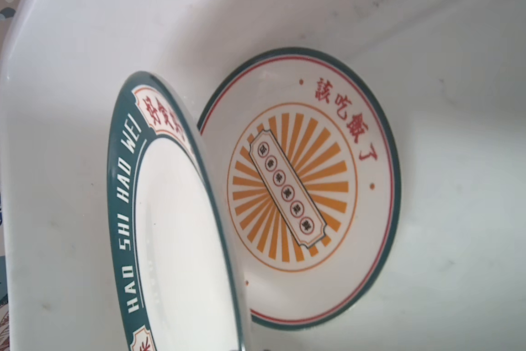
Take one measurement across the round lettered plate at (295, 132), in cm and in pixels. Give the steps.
Physical span ≈ 17.1 cm
Edges: (272, 50), (345, 310)
Apparent span = √((345 − 272)² + (310 − 50)²) = 270 px
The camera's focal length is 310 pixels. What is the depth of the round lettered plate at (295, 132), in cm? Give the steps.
Depth = focal length × physical span / apparent span = 310 × 17.1 / 270 = 19.6 cm
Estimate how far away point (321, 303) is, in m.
0.21
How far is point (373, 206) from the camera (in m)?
0.18
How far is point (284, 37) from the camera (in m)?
0.21
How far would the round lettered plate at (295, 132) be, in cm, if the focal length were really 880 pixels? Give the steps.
Depth = focal length × physical span / apparent span = 880 × 17.1 / 270 = 55.7 cm
